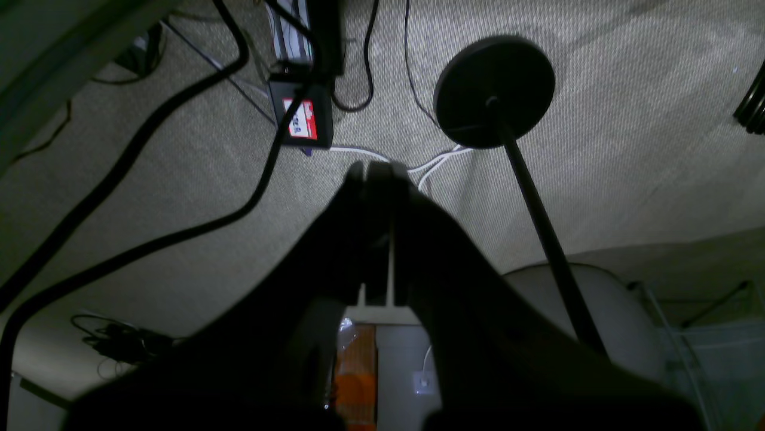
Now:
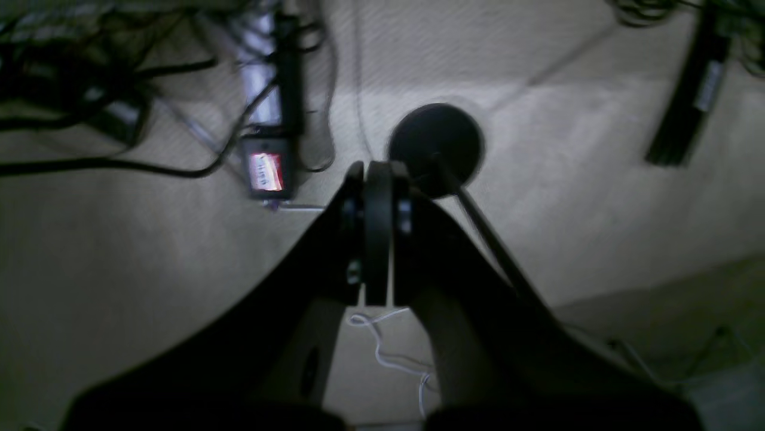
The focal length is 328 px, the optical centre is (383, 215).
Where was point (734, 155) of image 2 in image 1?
out of view
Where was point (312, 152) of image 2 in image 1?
[349, 88]
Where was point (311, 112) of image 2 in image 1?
[348, 42]
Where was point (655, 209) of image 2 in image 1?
[733, 167]
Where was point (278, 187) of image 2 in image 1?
[311, 135]
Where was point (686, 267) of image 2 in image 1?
[740, 225]
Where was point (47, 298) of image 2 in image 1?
[95, 214]
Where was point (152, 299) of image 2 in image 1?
[191, 220]
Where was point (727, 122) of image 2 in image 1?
out of view
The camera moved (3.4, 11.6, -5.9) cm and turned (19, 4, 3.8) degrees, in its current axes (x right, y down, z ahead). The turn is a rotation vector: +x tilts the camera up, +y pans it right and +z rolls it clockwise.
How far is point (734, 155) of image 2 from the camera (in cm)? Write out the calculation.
Same point in image 1: out of view, so can't triangulate
Depth ≈ 80.7 cm
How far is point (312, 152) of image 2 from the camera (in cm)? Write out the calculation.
Same point in image 1: (349, 88)
Lens distortion: small
Without the rotation = (349, 88) rotated by (-19, -4, -3.8) degrees = (324, 205)
Parallax in y = 205 − 152 = 53 px
Pixels from centre = 205 − 215 = -10 px
Depth = (focal length × move down − pixels from centre × move ahead) ÷ parallax = (328 × 11.6 − (-10) × (-5.9)) ÷ 53 = (3804.8 − 59) ÷ 53 = 3745.8 ÷ 53 = 70.7 cm
